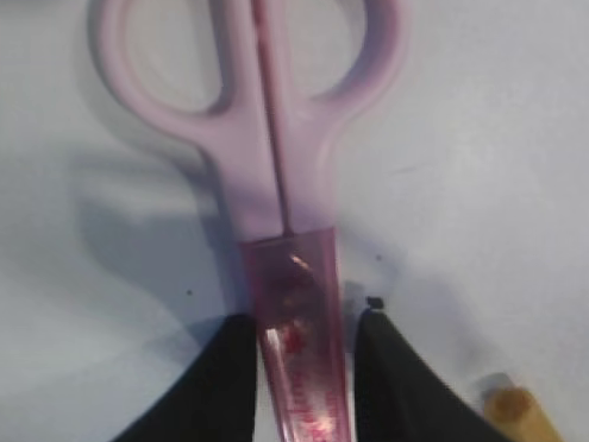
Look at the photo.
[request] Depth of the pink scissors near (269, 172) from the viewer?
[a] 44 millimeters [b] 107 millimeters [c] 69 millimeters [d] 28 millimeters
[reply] [b] 107 millimeters
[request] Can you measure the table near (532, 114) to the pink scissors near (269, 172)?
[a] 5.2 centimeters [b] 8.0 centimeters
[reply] [a] 5.2 centimeters
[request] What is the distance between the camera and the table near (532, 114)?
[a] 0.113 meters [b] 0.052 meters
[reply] [a] 0.113 meters
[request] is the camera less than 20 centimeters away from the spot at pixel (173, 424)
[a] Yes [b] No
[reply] [a] Yes
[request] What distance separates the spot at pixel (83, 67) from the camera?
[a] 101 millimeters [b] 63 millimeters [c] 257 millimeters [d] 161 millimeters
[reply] [a] 101 millimeters
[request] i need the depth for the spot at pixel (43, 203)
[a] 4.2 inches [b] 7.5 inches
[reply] [a] 4.2 inches
